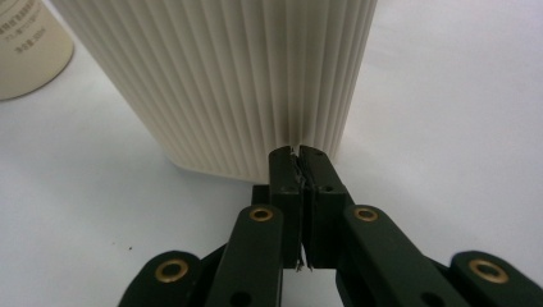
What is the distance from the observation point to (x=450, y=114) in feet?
0.52

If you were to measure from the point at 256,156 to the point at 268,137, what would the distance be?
0.050 ft

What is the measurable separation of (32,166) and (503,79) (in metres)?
0.28

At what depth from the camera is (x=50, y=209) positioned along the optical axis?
145mm

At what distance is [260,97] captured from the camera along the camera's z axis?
0.268 feet

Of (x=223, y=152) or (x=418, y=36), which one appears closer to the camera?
(x=223, y=152)

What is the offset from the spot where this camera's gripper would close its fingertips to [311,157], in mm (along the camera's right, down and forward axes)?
(4, -5, -22)

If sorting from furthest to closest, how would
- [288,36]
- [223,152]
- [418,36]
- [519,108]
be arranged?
[418,36]
[519,108]
[223,152]
[288,36]

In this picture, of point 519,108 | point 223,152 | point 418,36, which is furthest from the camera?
point 418,36

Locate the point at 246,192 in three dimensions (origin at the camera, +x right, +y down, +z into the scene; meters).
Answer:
(-0.012, 0.020, 0.141)

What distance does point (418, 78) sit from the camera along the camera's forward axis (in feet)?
0.57

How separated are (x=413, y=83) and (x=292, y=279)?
0.14 meters

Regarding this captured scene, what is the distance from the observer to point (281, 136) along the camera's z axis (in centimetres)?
9.4

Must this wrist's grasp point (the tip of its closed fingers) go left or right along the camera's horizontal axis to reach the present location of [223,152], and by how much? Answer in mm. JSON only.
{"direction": "left", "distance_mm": 28}

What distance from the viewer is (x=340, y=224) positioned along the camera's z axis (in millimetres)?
72

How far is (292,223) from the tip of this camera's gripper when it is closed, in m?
0.04

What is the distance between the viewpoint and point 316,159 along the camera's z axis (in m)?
0.09

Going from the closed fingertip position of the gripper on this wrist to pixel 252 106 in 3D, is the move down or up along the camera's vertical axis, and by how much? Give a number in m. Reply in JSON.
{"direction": "up", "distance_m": 0.021}

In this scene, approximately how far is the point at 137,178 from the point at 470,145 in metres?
0.18

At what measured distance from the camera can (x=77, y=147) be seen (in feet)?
0.54

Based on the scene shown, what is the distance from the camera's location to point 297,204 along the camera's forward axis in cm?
7.5

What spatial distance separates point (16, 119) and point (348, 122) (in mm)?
212

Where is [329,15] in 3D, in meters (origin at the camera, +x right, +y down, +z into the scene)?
(0.013, -0.031, 0.062)

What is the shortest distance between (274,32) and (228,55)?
0.047 ft

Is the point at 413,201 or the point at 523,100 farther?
the point at 523,100

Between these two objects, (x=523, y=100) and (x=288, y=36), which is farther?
(x=523, y=100)

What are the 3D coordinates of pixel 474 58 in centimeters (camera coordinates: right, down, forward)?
(13.2, -6.2, 17.9)
